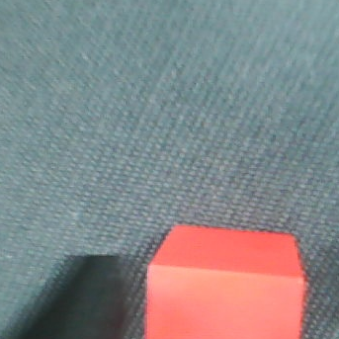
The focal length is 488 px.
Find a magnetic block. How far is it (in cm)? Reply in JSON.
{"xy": [223, 317], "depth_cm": 10.6}
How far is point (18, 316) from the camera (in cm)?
13.8
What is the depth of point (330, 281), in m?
0.14
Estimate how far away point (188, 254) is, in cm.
11.3
